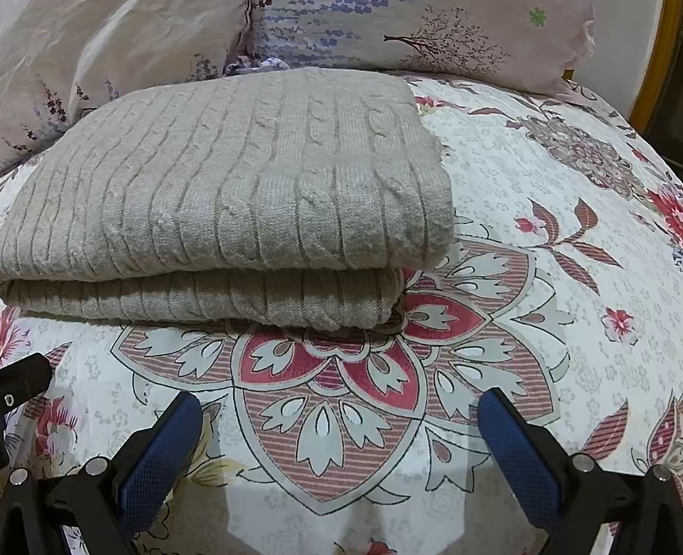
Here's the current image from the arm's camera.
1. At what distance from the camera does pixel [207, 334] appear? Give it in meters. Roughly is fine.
roughly 0.13 m
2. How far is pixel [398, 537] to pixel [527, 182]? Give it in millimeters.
roughly 210 mm
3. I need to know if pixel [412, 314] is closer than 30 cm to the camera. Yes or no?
yes
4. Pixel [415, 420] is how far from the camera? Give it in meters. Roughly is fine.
roughly 0.10 m
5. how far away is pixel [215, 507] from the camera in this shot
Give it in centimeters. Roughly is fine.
roughly 9 cm
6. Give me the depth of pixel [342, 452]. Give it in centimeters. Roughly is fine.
roughly 10 cm
